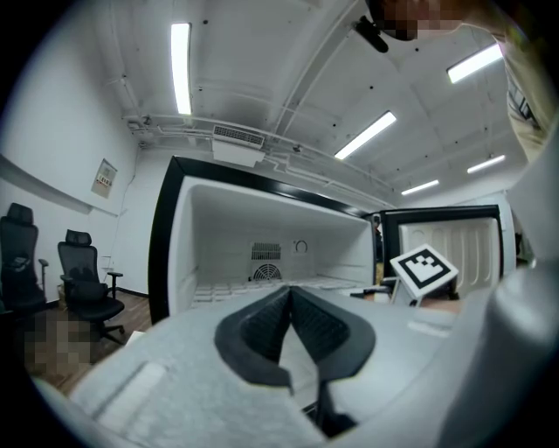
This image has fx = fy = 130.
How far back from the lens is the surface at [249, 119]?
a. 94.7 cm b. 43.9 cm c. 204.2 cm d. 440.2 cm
c
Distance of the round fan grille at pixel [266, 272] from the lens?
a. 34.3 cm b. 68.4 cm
a
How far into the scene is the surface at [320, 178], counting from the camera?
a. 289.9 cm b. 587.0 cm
a
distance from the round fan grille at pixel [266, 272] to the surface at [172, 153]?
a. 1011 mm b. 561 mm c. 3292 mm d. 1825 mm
c
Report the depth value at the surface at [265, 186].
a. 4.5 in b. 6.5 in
b
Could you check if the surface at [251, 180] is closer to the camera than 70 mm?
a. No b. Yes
a
